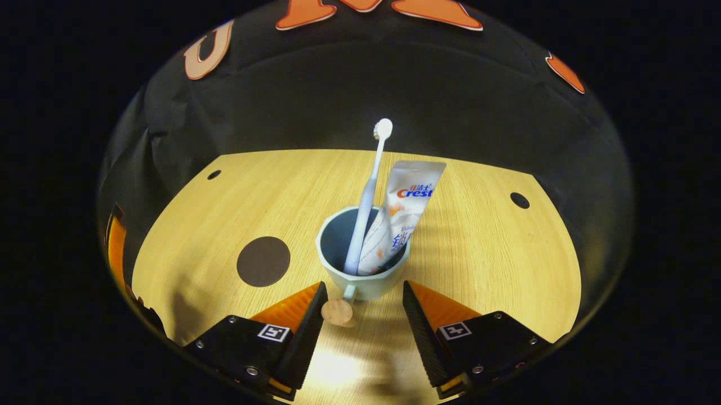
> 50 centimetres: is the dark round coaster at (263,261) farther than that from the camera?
no
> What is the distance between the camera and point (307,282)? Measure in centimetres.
20.8 centimetres
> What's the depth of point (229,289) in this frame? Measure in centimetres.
19.8 centimetres
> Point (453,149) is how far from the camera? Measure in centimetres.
36.4 centimetres
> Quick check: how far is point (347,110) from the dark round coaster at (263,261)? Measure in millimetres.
379 millimetres
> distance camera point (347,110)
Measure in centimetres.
34.8 centimetres
